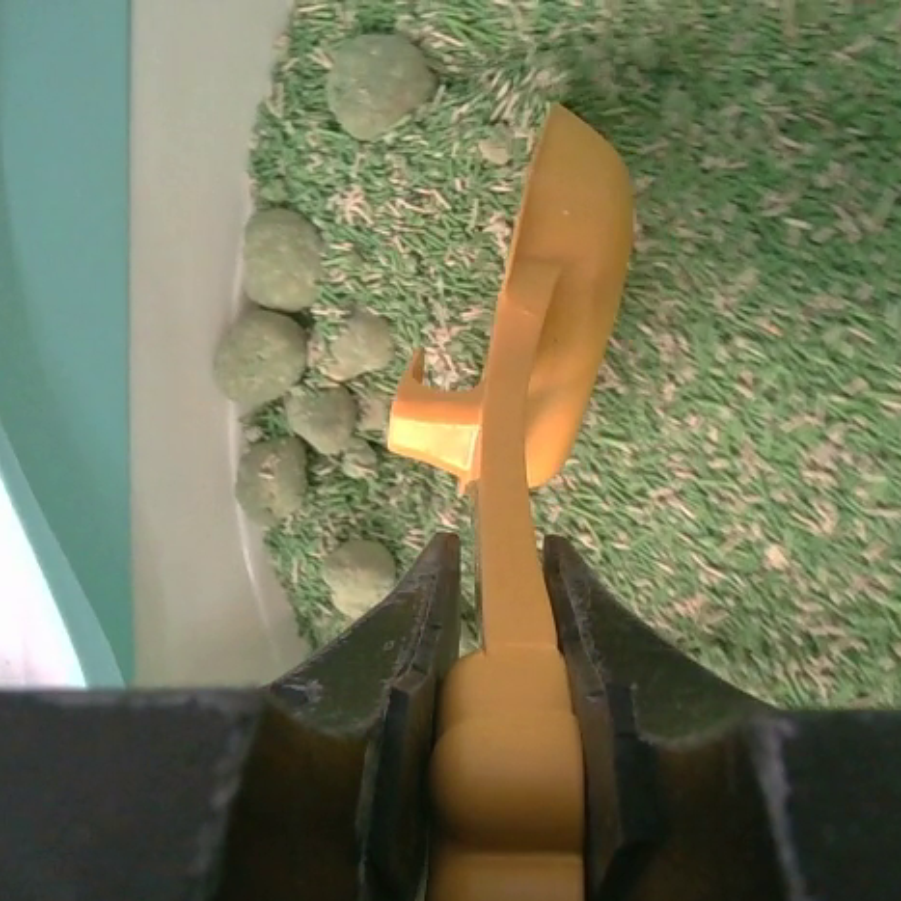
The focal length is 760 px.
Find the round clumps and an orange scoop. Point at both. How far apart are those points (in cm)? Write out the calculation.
Round clumps: at (282, 346), depth ≈ 28.6 cm
Orange scoop: at (554, 292), depth ≈ 17.7 cm
Difference across the image ≈ 9.7 cm
Depth difference = 28.6 − 17.7 = 10.9 cm
Straight-line distance = √(difference across the image² + depth difference²) = √(9.7² + 10.9²) = 14.6 cm
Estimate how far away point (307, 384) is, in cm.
29.4
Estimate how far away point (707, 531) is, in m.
0.241
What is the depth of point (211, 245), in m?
0.286
